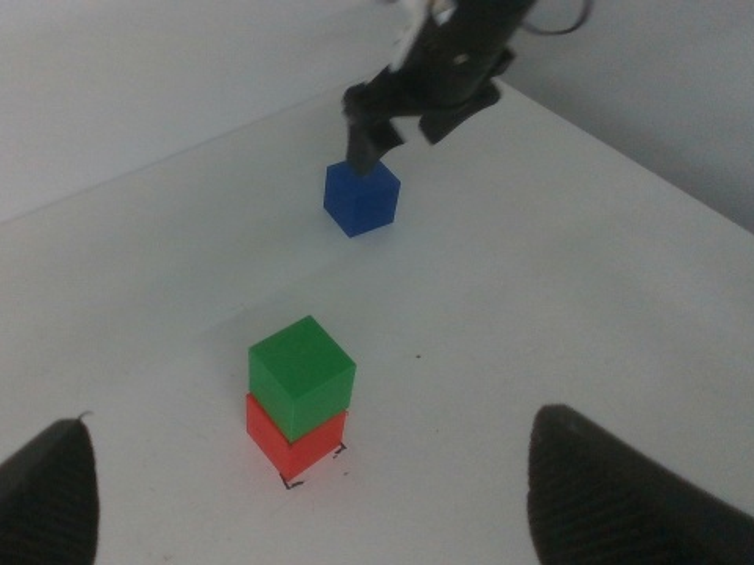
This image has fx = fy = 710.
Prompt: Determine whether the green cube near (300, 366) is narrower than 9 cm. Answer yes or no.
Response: Yes

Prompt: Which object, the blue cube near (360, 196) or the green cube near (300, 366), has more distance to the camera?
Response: The more distant is the blue cube.

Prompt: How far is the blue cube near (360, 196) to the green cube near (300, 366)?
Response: Around 23.3 cm, point to point.

